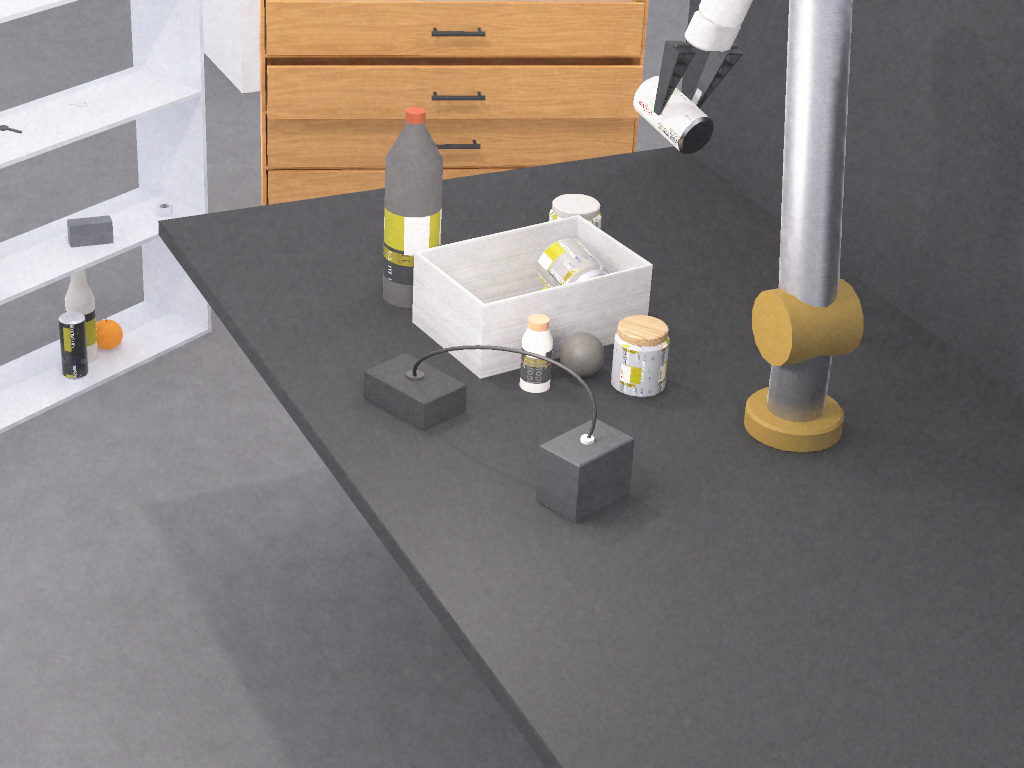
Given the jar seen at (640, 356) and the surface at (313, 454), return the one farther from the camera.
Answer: surface at (313, 454)
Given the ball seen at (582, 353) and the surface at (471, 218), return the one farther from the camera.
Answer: surface at (471, 218)
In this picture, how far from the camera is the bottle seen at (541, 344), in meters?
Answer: 2.84
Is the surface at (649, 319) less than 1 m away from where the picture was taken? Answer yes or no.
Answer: no
